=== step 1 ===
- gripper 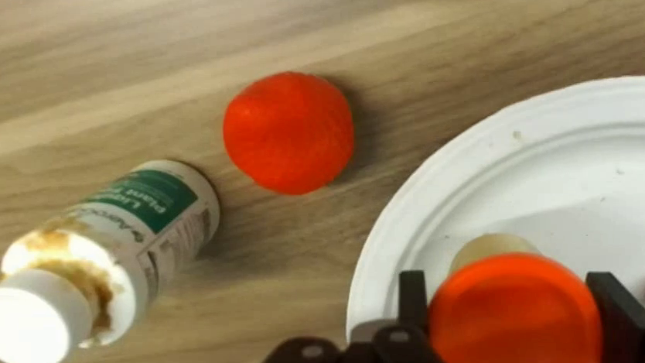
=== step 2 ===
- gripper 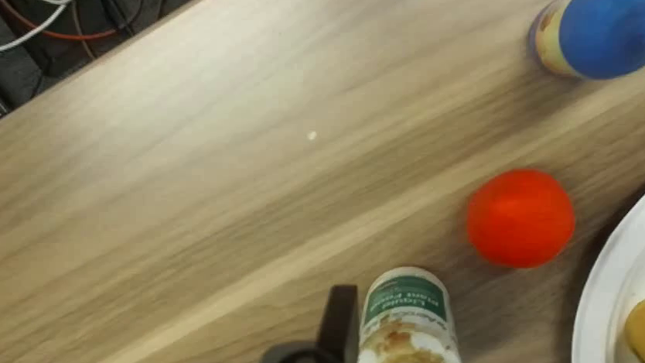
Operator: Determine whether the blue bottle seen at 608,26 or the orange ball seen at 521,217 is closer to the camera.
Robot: The blue bottle is nearer.
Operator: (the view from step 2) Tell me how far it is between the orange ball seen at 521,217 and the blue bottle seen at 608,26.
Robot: Close to 79mm.
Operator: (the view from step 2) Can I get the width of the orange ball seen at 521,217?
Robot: Just about 44mm.
